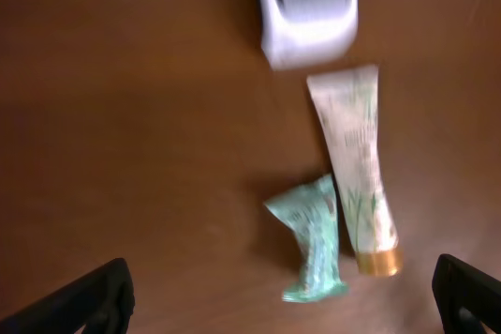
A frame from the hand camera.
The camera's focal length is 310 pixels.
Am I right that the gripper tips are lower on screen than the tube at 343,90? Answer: Yes.
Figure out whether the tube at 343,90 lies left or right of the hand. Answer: Should be right.
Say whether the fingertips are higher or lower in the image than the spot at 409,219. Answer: The fingertips are lower in the image.
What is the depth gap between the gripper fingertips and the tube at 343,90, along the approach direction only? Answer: 0.231 m from the fingertips.
